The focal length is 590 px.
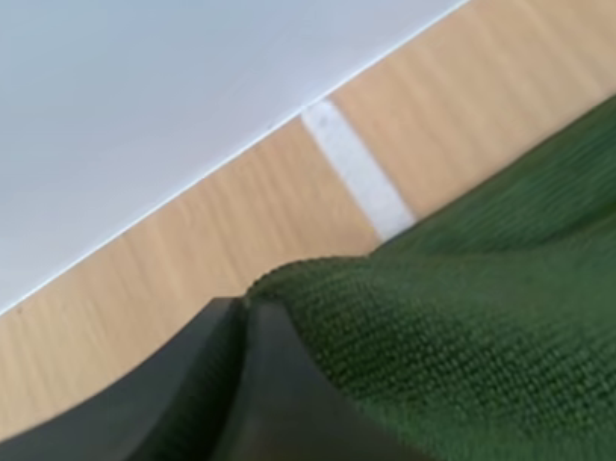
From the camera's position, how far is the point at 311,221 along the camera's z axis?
7.35 inches

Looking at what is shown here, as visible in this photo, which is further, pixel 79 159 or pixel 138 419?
pixel 79 159

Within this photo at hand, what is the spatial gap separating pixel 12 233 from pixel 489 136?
0.480 ft

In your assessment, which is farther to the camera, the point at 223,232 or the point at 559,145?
the point at 223,232

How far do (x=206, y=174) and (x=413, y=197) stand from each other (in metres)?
0.070

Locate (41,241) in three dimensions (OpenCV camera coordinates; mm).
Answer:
(-84, 3, 187)

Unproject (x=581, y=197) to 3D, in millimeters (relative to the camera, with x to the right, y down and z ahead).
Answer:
(78, -10, 165)

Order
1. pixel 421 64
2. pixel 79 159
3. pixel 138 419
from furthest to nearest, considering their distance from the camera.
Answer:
pixel 421 64
pixel 79 159
pixel 138 419

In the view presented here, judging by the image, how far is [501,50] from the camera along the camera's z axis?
17.8 centimetres

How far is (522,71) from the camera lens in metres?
0.176

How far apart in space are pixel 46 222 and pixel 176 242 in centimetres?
4.1

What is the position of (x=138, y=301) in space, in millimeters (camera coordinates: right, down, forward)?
(-56, 23, 199)

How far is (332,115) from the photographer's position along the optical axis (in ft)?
0.623

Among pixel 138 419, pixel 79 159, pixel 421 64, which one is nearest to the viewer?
pixel 138 419

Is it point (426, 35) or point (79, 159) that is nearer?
point (79, 159)

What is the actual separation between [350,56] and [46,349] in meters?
0.143

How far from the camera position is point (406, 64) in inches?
7.32

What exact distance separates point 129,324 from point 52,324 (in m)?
0.030

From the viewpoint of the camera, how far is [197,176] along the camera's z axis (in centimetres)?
19.8

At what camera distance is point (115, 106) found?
15.0 cm

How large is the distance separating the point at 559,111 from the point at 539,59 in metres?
0.018

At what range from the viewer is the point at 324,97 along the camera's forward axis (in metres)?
0.192

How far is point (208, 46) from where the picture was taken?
0.480 ft
